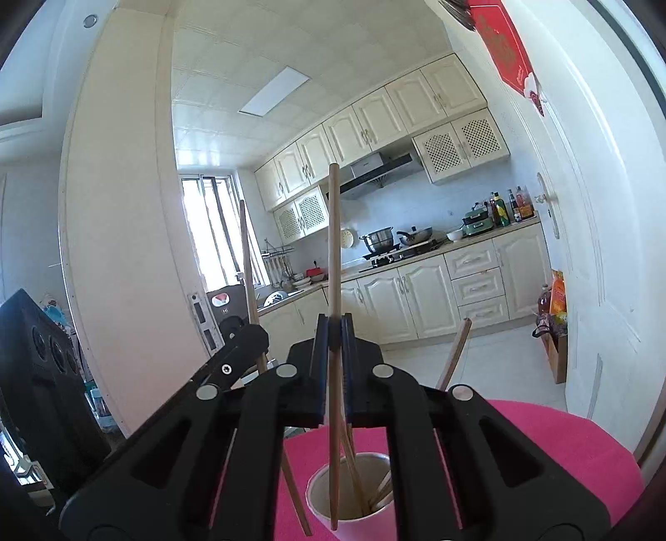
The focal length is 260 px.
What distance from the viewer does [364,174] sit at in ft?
6.803

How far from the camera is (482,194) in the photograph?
1827 mm

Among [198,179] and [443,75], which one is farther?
[198,179]

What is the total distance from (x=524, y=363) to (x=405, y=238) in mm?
1338

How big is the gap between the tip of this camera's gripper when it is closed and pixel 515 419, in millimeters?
286

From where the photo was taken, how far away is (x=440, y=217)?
2079 mm

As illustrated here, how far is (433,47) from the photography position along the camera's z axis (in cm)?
135.0

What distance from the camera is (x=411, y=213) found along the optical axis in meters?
2.218

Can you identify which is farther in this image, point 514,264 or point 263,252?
point 263,252

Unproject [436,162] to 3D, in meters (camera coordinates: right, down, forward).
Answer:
(0.782, -0.745, 1.814)

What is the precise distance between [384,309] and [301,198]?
4.529ft

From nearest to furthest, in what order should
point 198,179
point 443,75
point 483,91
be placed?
point 483,91
point 443,75
point 198,179

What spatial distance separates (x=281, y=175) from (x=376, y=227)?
112.5cm

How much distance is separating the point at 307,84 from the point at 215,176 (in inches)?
56.35

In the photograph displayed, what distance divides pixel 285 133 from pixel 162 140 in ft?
6.597

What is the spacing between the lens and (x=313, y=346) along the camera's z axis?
97mm

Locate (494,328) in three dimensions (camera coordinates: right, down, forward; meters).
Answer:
(1.171, 0.528, 1.603)

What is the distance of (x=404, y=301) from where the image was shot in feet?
6.425

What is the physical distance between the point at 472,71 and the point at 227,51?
1.596 m

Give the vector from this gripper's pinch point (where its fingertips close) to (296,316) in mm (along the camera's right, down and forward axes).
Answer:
(-315, 419, 1838)

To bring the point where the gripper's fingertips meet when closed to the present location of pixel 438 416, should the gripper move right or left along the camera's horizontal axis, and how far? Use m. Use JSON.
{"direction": "right", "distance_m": 0.030}

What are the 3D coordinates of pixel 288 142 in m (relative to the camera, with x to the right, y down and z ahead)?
(-0.491, -1.182, 2.419)

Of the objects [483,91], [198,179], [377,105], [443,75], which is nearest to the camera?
[483,91]

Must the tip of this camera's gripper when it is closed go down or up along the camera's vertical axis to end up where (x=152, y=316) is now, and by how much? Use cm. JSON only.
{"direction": "down", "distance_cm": 6.5}

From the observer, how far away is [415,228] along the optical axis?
2188mm

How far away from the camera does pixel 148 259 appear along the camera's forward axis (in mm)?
378
